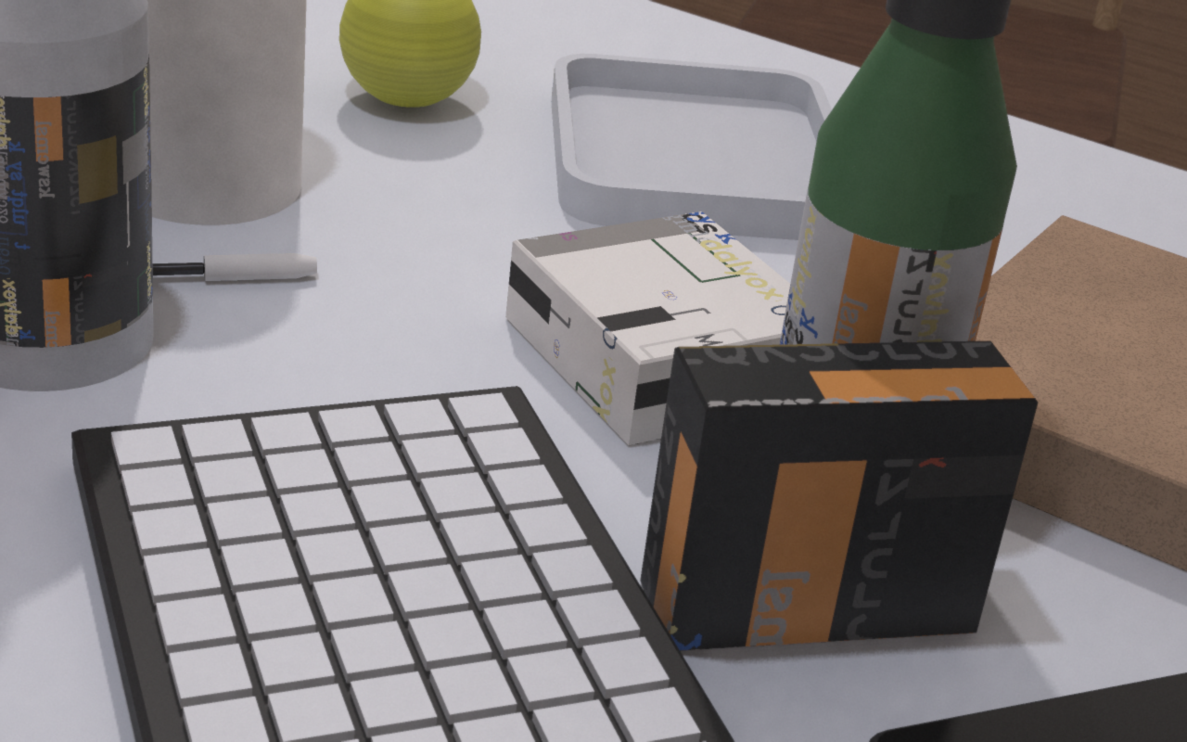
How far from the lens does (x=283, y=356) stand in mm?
581

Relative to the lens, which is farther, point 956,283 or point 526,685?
point 956,283

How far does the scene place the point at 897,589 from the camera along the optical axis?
481 millimetres

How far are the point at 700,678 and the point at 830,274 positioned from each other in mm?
109

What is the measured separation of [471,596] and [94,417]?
14.3cm

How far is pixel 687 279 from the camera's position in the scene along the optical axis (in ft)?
1.935

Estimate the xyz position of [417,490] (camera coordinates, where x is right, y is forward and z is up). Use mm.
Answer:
(-47, 502, -32)

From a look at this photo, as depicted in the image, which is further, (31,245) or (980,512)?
(31,245)

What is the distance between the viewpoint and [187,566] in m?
0.458

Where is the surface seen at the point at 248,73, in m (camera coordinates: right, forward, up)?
(-0.116, 0.628, 0.100)

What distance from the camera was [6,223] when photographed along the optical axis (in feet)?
1.708

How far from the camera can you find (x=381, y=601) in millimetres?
455

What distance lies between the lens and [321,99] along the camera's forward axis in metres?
0.755

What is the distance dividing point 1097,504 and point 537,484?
0.164 meters

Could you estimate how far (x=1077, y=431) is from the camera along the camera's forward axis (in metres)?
0.540

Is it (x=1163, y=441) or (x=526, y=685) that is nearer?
(x=526, y=685)

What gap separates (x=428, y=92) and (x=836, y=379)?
1.070 ft
